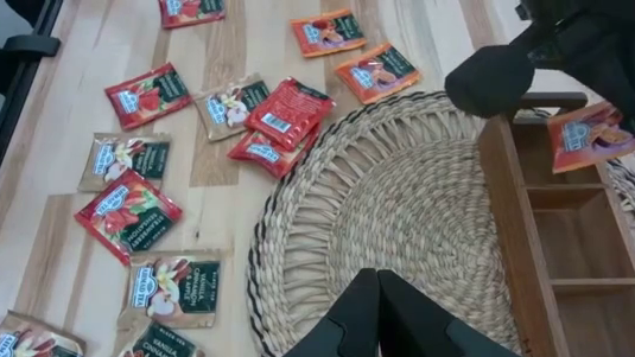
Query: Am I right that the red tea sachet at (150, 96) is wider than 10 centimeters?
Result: No.
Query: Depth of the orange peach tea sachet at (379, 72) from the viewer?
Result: 424 millimeters.
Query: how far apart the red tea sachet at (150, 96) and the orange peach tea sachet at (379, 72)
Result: 246 millimeters.
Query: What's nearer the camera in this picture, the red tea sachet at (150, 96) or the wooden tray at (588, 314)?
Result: The wooden tray.
